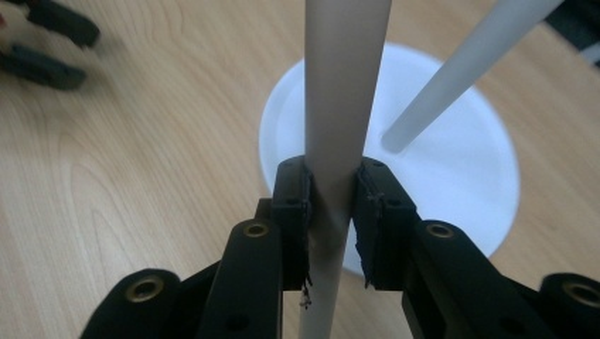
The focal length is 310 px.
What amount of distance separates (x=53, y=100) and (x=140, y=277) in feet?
0.820

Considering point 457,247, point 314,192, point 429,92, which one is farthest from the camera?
point 429,92

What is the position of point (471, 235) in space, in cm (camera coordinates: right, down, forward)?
(12.6, 4.8, 22.4)

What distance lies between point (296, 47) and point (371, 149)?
0.406 feet

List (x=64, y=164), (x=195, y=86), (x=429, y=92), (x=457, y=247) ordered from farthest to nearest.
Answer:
(x=195, y=86), (x=64, y=164), (x=429, y=92), (x=457, y=247)

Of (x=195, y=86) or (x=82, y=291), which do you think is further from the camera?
(x=195, y=86)

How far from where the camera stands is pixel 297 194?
0.258ft

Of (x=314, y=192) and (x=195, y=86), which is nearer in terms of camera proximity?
(x=314, y=192)

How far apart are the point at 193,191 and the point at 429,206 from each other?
6.88 inches

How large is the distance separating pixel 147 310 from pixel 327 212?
0.186ft

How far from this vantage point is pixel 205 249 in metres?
0.208

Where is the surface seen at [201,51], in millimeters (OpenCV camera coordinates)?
(-87, -105, 272)

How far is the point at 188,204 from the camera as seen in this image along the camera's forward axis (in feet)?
0.716

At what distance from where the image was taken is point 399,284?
80mm

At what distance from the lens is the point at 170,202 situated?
217 mm

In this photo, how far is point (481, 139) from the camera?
0.848 ft

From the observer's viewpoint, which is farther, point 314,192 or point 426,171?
point 426,171

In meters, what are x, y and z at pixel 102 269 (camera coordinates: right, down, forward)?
(-0.126, 0.064, 0.195)

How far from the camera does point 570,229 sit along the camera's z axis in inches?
9.72

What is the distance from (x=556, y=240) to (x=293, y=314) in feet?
0.705

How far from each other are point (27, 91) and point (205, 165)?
15.2 centimetres

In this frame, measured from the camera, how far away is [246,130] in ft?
0.809

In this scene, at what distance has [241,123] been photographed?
0.816 feet
